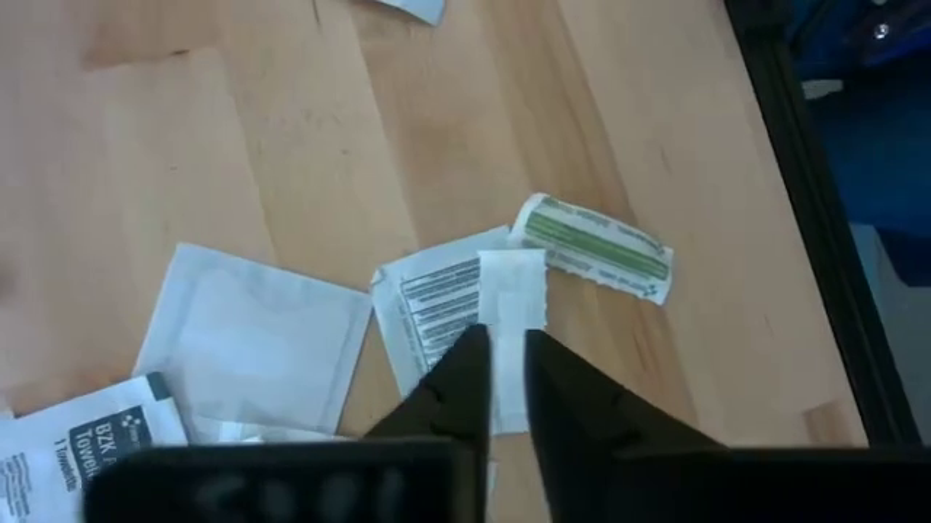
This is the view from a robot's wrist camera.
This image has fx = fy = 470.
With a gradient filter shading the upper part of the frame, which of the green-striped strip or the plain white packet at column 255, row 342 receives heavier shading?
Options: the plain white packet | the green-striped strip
the green-striped strip
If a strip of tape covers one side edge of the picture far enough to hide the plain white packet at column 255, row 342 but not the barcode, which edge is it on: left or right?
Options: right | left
left
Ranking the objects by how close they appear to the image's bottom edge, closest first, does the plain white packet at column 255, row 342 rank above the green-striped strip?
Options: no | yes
yes
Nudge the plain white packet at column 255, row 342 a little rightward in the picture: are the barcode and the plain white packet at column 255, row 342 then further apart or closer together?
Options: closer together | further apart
closer together
